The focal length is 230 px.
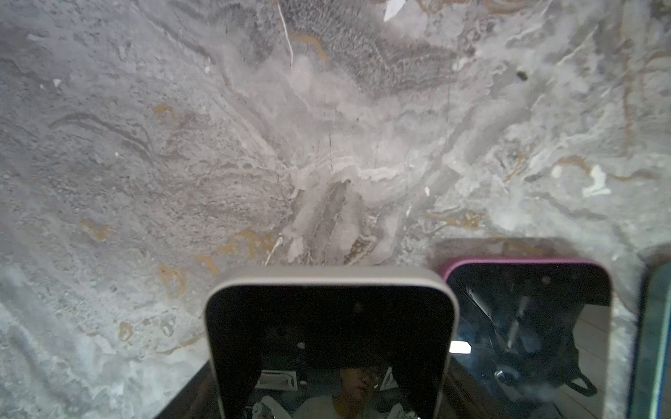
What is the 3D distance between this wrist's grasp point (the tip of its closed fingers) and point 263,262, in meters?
0.05

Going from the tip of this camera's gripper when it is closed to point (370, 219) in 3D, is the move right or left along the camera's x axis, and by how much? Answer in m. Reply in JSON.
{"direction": "right", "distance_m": 0.020}

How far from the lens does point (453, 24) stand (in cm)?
10.4

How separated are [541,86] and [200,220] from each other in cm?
16.6

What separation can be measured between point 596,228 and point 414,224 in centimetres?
8.3

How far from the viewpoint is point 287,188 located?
11.0 cm

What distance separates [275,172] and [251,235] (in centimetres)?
3.0

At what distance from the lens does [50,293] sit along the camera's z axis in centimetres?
11.4

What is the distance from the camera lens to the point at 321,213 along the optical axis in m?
0.11

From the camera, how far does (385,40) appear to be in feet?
0.35

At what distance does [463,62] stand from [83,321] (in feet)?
0.70

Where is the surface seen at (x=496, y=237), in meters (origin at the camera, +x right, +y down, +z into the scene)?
(0.078, 0.009, 0.109)

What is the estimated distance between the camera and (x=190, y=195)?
0.11m

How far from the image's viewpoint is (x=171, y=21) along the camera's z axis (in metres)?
0.11

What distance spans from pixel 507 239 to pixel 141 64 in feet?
0.61

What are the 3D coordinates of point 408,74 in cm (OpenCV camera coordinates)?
(3.6, -6.0, 10.6)

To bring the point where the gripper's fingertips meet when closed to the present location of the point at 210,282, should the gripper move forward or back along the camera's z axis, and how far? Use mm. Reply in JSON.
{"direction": "forward", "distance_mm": 18}

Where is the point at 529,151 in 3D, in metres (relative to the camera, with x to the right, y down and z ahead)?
(0.091, -0.028, 0.107)

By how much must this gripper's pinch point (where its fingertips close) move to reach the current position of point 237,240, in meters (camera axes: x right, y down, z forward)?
(-0.042, -0.040, 0.017)

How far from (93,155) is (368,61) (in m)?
0.14

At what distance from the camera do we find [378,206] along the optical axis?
10.9 centimetres

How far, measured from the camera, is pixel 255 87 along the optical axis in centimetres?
10.8
